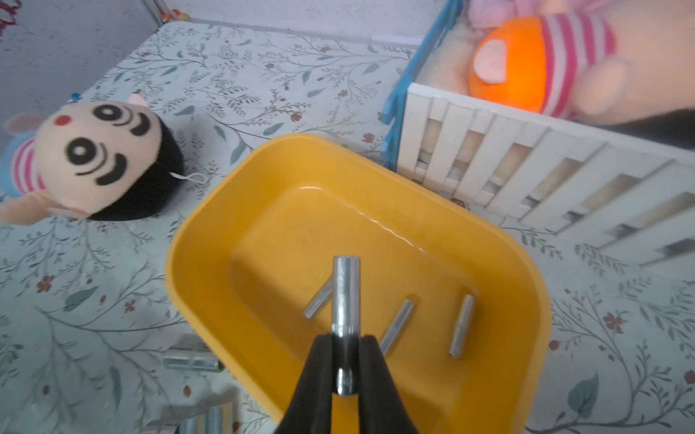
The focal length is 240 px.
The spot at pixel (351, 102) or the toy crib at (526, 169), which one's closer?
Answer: the toy crib at (526, 169)
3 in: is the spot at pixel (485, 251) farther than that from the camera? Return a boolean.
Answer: true
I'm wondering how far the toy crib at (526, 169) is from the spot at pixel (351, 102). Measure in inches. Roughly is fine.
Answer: 9 in
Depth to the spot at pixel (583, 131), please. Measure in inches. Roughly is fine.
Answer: 6 in
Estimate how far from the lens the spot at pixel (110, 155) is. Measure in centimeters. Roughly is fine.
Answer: 22 cm
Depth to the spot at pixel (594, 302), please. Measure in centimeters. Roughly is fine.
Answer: 20 cm
